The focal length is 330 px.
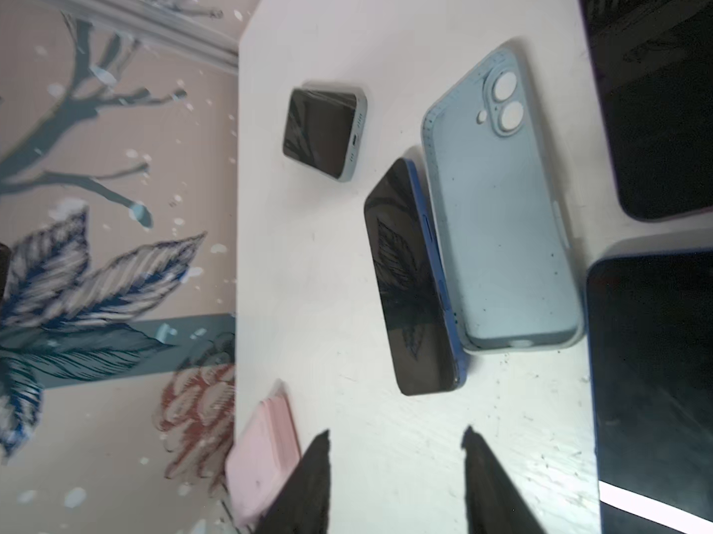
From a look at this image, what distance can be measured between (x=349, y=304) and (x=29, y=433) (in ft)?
1.724

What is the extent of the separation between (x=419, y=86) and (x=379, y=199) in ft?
0.268

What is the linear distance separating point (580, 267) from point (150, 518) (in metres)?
0.736

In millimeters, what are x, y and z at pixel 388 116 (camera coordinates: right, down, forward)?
(27, -113, 266)

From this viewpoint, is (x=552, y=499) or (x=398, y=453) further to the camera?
(x=398, y=453)

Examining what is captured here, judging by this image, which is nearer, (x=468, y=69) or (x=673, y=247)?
(x=673, y=247)

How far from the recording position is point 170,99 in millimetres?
627

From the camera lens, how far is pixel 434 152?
0.737ft

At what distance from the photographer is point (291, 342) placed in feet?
1.356

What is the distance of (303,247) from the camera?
39.2cm

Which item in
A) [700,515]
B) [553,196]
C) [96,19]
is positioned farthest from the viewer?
[96,19]

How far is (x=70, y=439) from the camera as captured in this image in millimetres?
550

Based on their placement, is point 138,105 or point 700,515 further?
point 138,105

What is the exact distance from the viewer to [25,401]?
0.526m

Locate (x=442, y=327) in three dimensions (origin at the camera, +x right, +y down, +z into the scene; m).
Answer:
(0.054, 0.034, 0.202)

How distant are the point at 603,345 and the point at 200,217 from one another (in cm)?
65.4

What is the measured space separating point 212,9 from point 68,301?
48.2cm

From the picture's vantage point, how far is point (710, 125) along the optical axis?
0.341ft

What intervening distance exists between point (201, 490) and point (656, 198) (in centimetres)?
75.8

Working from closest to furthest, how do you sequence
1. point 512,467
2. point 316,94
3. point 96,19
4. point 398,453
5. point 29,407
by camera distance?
1. point 512,467
2. point 398,453
3. point 316,94
4. point 29,407
5. point 96,19

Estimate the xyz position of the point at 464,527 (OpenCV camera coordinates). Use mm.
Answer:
(67, 149, 201)

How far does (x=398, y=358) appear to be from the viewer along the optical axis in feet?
0.795

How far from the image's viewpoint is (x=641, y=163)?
0.397 ft
